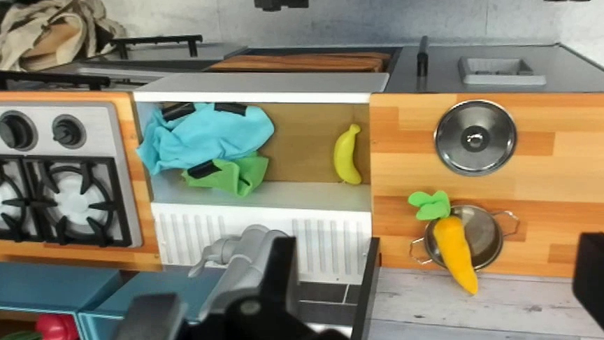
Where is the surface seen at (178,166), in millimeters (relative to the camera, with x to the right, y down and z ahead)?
(-174, -5, 751)

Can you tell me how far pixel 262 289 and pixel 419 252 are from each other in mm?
591

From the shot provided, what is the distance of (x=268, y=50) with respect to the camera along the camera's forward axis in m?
1.122

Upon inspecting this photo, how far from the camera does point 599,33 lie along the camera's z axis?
0.995m

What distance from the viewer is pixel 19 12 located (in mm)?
1251

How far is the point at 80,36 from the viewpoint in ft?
4.080

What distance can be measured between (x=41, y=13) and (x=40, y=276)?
73.2 cm

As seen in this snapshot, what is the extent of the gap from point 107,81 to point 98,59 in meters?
0.462

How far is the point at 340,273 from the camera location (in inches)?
29.16

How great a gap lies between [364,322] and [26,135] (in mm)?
541

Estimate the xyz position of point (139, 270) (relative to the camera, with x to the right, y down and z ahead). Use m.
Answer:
(-0.257, 0.161, 0.841)

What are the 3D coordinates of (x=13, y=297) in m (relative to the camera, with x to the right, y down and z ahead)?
(-0.376, 0.169, 0.705)

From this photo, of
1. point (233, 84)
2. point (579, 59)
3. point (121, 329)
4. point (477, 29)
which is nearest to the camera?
point (121, 329)

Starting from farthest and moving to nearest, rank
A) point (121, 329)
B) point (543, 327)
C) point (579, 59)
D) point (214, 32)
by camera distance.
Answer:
point (214, 32), point (579, 59), point (543, 327), point (121, 329)

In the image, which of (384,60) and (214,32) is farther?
(214,32)

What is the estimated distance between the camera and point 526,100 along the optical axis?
0.579 m

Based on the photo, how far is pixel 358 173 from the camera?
0.747 meters

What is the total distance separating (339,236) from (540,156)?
0.944ft

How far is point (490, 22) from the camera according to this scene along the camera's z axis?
3.436 ft

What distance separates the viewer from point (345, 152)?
28.90 inches

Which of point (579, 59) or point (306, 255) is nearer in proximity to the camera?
point (306, 255)

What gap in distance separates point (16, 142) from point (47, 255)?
0.195 metres

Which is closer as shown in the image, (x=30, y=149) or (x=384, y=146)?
(x=384, y=146)
